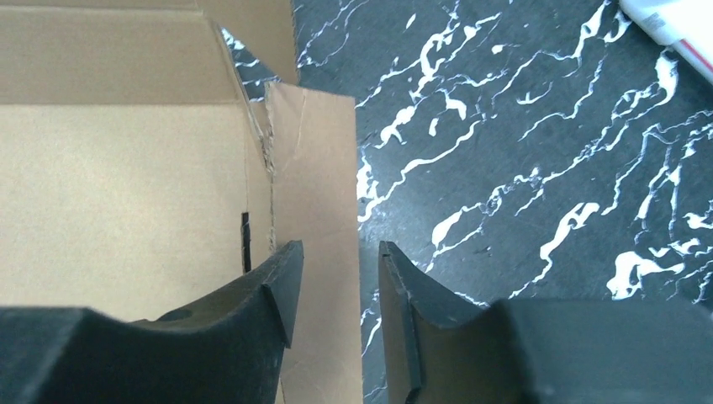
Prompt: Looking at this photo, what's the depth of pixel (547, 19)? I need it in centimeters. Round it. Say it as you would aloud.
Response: twenty-four centimetres

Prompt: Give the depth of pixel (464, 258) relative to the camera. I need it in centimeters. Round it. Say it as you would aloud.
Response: twenty-three centimetres

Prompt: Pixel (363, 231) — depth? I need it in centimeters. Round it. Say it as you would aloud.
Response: twenty-three centimetres

